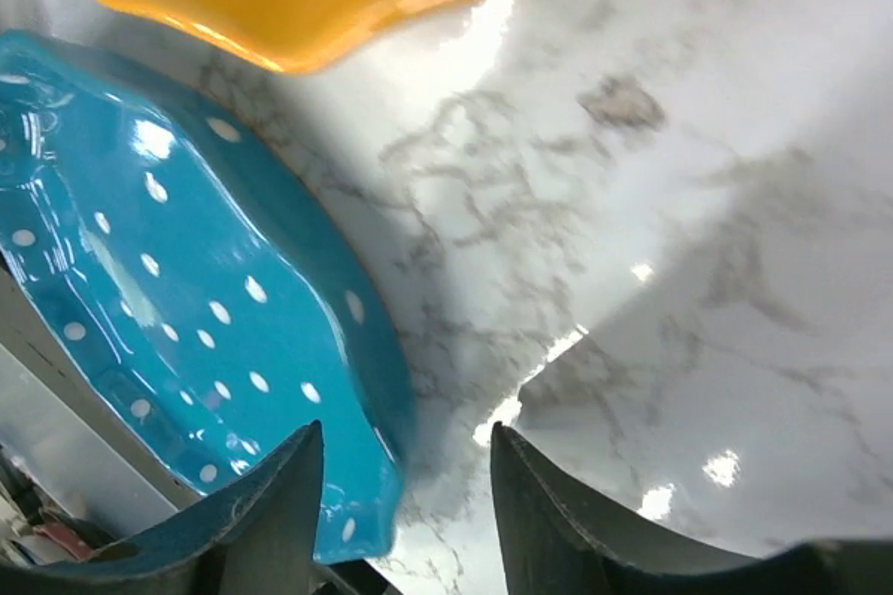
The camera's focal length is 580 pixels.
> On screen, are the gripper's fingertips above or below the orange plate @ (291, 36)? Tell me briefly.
In the photo, the gripper's fingertips are below the orange plate @ (291, 36).
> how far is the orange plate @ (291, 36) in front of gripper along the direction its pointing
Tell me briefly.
1.8 cm or so.
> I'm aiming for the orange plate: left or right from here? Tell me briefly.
Left.
